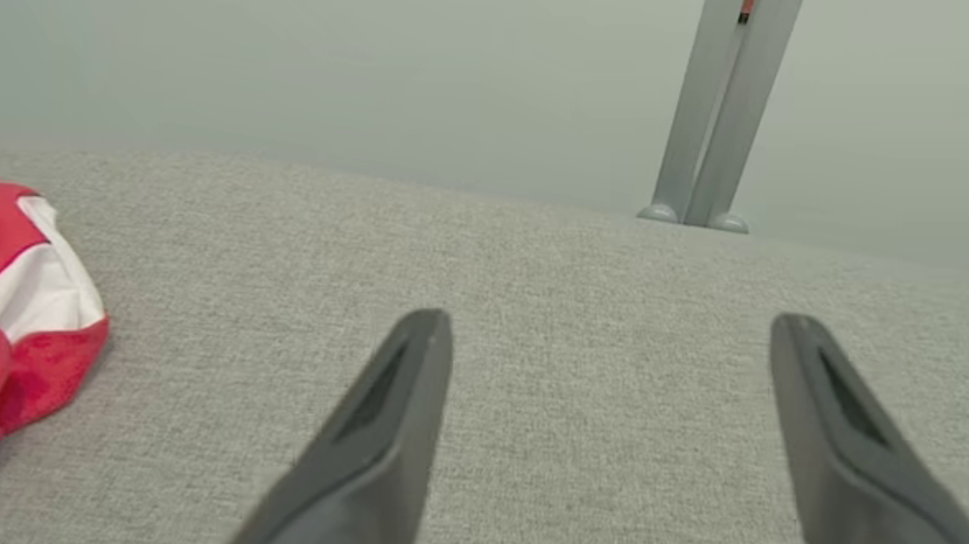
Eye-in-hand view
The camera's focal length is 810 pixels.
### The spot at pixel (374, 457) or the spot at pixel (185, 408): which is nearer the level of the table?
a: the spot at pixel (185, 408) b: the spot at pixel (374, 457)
a

